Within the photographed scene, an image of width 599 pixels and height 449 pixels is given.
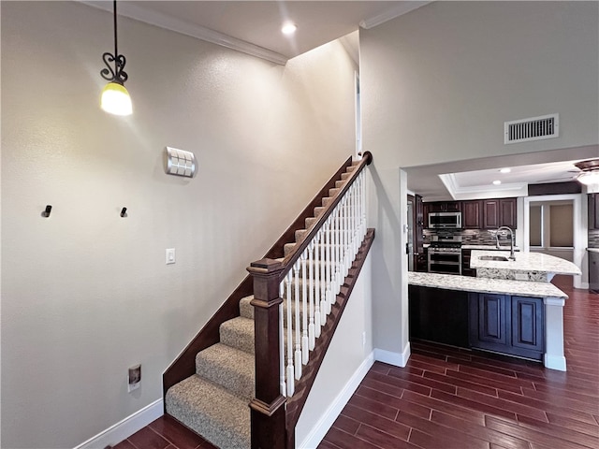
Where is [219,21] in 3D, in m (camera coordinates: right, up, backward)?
(-0.70, 1.76, -2.38)

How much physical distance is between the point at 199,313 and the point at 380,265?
1848 mm

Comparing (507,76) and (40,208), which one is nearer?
(40,208)

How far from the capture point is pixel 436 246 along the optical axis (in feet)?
23.1

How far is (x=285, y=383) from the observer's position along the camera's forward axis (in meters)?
1.61

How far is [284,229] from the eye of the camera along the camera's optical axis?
11.1ft

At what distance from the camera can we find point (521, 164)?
2.63m

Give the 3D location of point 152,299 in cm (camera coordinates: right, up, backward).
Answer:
(-112, -57, -208)

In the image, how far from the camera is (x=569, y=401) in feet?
7.27

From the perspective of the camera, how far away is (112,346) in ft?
6.15

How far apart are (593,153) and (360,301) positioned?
226cm

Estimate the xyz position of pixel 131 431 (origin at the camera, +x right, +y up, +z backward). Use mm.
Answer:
(-1196, -1476, -1947)

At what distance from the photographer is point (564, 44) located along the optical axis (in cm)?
206

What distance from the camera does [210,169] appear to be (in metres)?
2.51

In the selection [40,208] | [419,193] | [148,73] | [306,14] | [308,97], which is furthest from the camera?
[419,193]

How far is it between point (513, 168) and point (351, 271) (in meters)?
3.98

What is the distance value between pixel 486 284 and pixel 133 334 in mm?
3543

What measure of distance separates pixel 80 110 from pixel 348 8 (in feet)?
7.65

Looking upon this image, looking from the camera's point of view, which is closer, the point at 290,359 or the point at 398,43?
the point at 290,359

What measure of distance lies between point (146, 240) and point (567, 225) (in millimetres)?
9662

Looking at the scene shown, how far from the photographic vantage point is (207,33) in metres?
2.46

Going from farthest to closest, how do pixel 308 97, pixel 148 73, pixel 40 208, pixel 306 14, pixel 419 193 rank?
pixel 419 193, pixel 308 97, pixel 306 14, pixel 148 73, pixel 40 208

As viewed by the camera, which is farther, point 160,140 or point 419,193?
point 419,193
